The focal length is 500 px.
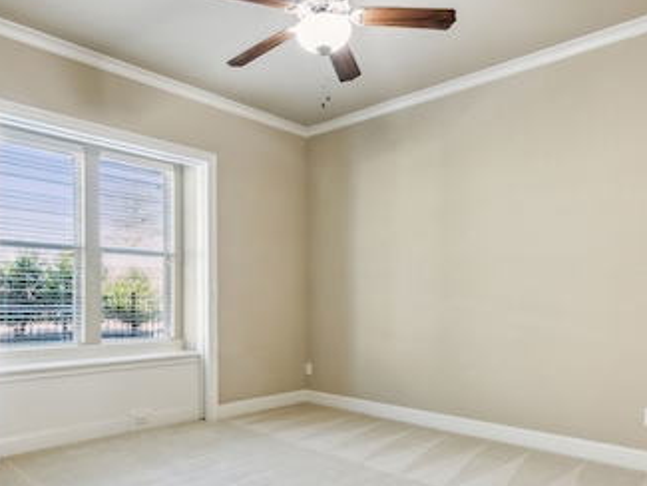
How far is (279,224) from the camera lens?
518 centimetres

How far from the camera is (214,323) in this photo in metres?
4.43

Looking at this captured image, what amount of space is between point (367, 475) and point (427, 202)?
2450mm

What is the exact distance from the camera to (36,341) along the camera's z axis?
3537 mm

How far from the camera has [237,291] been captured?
4678 mm

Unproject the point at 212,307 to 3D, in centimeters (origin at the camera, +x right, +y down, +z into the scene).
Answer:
(-103, 60, 444)

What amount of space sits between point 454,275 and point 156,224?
265cm

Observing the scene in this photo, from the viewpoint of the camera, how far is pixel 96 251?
155 inches

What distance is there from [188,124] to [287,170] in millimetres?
1230

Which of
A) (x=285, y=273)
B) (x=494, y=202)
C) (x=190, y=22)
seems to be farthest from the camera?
(x=285, y=273)

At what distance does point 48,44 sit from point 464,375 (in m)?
4.03

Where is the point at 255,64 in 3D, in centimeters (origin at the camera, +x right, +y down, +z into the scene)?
(-56, -134, 406)

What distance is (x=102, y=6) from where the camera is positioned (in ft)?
10.5

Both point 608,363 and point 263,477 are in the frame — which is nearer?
point 263,477

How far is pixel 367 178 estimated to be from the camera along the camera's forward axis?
504cm

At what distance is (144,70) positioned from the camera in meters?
4.08

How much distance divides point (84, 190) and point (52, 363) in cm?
139

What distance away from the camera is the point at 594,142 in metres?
3.85

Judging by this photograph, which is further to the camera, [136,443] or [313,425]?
[313,425]

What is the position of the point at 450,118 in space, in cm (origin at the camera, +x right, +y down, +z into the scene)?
(102, -100, 454)

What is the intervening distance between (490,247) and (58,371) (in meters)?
3.47

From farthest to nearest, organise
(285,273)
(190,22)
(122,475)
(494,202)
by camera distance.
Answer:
(285,273), (494,202), (190,22), (122,475)

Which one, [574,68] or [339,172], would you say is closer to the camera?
[574,68]
